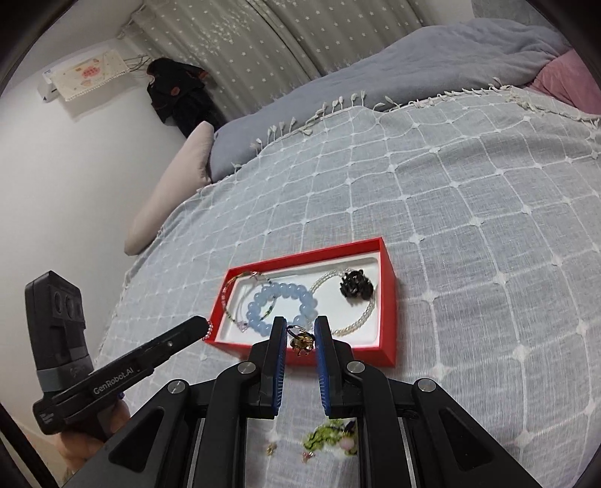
### Exceeds 60 mm in width: the dark charm seen at x=355, y=285?
no

### How much distance separates the camera from the beige pillow seen at x=186, y=175? No need to be exact.
750 mm

### Pick the nearer of the dark charm seen at x=355, y=285 and the red box seen at x=382, y=353.
the red box

